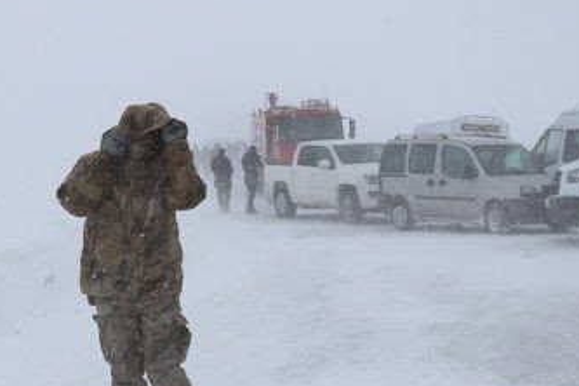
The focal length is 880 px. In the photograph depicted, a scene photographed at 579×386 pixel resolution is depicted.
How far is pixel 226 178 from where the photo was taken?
75.9 feet

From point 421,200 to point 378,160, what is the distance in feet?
10.4

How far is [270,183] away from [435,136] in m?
6.09

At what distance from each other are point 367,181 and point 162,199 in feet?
49.2

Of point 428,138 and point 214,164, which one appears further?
point 214,164

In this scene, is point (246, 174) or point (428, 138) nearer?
point (428, 138)

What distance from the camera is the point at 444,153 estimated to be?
17.4 metres

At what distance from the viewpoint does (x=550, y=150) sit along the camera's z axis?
17801mm

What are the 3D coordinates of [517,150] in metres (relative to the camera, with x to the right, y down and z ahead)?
(4.25, -0.79, 16.94)

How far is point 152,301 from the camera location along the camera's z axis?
4.48 m

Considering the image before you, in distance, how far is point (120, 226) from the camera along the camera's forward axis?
453 centimetres

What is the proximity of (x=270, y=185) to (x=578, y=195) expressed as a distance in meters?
10.1

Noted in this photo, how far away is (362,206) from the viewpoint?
19.5 meters

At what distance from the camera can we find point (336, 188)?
66.2 ft

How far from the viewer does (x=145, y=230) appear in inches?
179

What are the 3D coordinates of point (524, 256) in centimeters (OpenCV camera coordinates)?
(336, 92, 1292)

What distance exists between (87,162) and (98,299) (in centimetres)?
73

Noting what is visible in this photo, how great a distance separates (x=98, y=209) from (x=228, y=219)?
17153mm

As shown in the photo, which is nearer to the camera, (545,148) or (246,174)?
(545,148)

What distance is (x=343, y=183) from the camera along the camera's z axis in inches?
786

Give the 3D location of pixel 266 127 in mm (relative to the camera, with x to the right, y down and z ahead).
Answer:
(-670, -1914, 25901)
